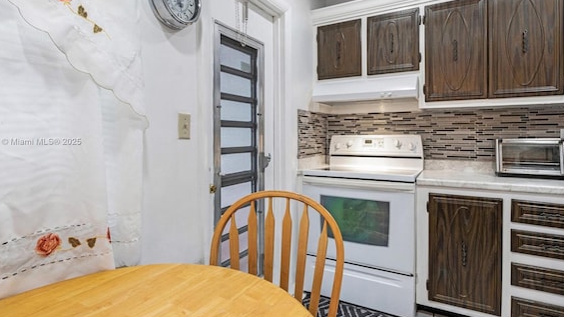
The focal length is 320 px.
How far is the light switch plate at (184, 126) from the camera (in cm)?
143.8
